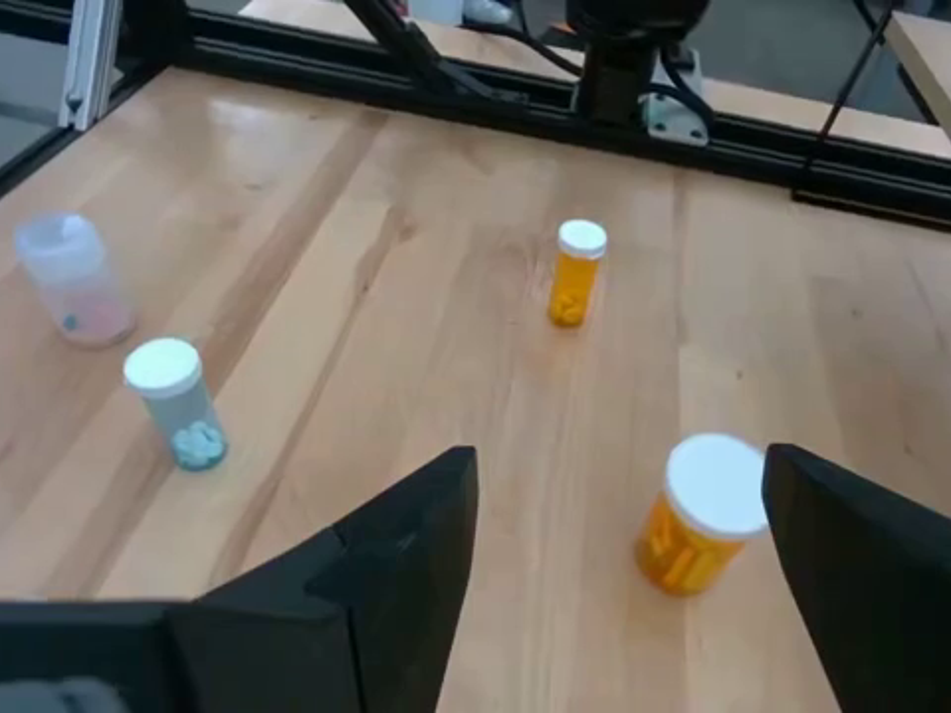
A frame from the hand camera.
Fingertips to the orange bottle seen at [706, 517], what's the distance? 13.9 cm.
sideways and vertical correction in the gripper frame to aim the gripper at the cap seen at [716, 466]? Right by 5.1 cm, then down by 7.1 cm.
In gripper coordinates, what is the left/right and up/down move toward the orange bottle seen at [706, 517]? Right by 4.4 cm, then down by 8.2 cm.
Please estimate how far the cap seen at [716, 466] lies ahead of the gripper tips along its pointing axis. 12.4 cm.
